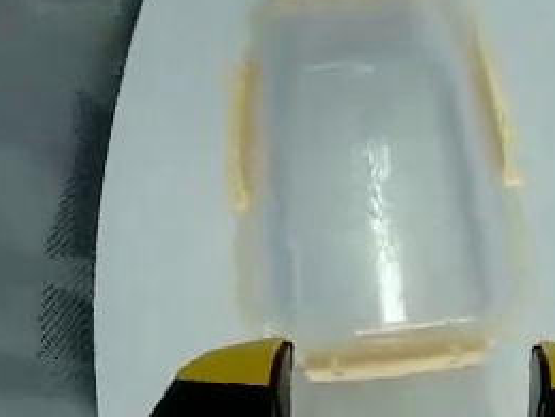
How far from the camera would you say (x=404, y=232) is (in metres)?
0.232

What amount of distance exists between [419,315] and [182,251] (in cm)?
13.3

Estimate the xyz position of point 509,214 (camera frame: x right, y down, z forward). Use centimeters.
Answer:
(12.4, 0.7, 22.1)

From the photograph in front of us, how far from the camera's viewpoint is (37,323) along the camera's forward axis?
0.240 metres

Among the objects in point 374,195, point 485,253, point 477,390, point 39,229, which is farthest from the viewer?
point 39,229

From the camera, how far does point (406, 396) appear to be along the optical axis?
0.674 feet

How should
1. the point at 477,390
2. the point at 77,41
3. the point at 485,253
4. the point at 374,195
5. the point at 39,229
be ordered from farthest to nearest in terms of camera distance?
1. the point at 77,41
2. the point at 39,229
3. the point at 374,195
4. the point at 485,253
5. the point at 477,390

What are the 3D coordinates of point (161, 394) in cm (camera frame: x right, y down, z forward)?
(-6.9, 10.3, 23.1)

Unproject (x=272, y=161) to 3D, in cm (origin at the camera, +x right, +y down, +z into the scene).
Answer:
(-0.3, -2.7, 26.1)

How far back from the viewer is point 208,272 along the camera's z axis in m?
0.248

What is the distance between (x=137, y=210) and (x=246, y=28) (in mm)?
144

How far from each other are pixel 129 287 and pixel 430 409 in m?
0.175

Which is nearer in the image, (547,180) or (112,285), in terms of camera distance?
(547,180)

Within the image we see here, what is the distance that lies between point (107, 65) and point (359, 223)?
23.8 centimetres

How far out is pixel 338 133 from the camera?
0.848 feet

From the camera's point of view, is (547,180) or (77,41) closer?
(547,180)

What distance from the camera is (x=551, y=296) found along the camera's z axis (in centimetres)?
20.2

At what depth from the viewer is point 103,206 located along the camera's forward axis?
275 mm

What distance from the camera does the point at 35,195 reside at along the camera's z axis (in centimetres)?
26.8

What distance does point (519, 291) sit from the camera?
0.208 metres

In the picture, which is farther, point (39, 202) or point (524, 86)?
point (39, 202)

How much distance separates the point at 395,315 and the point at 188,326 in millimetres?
110

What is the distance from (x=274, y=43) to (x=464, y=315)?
20.8 cm
